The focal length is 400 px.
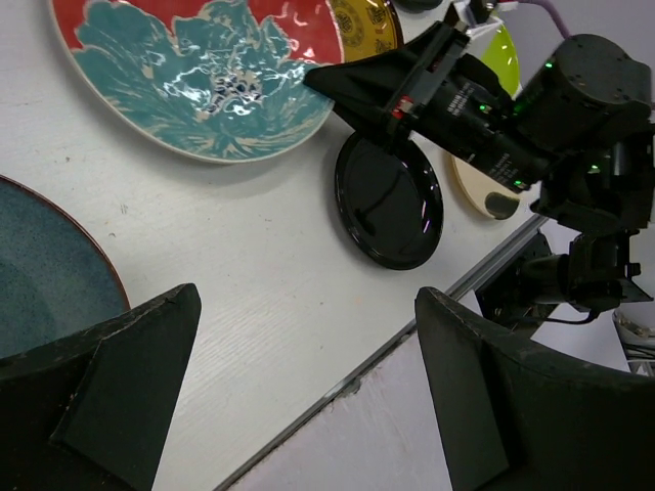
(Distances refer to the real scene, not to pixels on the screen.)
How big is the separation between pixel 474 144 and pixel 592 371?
282mm

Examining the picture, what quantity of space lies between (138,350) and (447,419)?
8.6 cm

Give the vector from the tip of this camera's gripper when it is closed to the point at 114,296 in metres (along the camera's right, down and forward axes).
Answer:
(-0.118, 0.011, 0.090)

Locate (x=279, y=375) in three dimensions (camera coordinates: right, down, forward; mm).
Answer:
(-32, 102, 322)

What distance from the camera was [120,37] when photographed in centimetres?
27.9

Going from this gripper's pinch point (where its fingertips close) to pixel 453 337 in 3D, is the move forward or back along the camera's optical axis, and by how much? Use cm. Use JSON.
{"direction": "back", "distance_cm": 4.4}

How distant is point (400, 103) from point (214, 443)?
0.29 metres

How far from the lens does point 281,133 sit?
0.32m

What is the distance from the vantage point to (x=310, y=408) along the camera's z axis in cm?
33.9

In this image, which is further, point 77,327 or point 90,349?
point 77,327

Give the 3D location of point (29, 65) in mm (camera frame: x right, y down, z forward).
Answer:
(-185, -117, 253)

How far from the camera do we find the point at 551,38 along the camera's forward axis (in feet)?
2.11

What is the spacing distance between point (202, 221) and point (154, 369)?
0.20 m

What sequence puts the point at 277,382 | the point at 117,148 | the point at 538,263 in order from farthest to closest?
1. the point at 538,263
2. the point at 277,382
3. the point at 117,148

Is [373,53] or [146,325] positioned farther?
[373,53]

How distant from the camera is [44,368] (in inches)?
2.85

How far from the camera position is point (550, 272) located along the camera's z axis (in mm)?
493

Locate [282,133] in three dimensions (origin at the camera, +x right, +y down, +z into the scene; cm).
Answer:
(-3.0, -9.4, 32.5)

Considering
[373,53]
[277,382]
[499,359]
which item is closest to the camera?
[499,359]

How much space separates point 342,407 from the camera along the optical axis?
1.151ft

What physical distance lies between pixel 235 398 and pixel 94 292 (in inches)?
5.00

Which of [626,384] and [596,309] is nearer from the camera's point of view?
[626,384]

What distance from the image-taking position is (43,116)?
253 millimetres

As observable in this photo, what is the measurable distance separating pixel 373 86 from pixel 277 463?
31.0 cm

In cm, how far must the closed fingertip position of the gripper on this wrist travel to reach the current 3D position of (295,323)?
19.4

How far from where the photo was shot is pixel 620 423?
5.0 centimetres

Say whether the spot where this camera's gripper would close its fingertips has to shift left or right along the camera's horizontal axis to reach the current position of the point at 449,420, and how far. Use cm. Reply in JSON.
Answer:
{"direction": "right", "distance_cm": 4.1}
